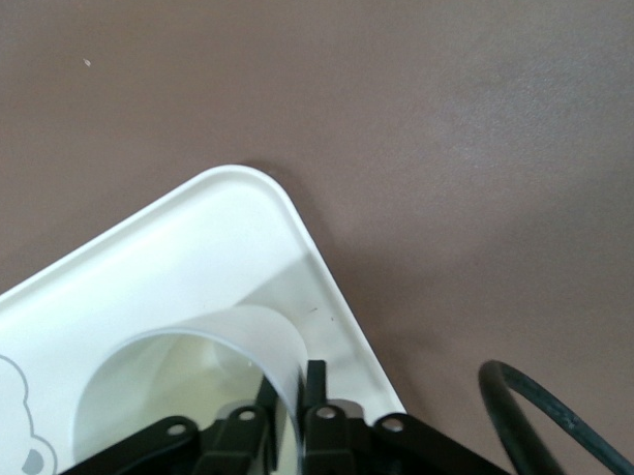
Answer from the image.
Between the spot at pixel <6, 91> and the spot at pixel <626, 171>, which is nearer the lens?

The spot at pixel <626, 171>

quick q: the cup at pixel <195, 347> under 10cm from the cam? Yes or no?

No

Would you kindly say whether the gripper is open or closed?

The gripper is slightly open, with a narrow gap between its two black fingers.

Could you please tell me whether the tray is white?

Yes, the tray is white.

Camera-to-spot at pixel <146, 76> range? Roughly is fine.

21cm

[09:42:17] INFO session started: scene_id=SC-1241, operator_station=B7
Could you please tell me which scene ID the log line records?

The scene ID recorded is SC-1241.

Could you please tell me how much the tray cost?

Sorry, I can't tell from the photo.

